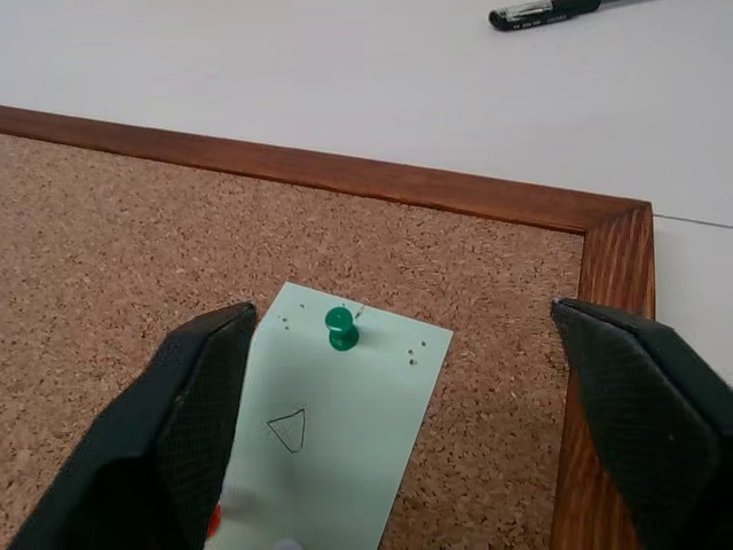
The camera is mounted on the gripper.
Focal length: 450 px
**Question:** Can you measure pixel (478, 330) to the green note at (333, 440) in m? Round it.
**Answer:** approx. 0.05 m

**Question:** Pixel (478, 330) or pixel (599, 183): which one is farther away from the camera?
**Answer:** pixel (599, 183)

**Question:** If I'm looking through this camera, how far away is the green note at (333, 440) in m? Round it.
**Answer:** approx. 0.10 m

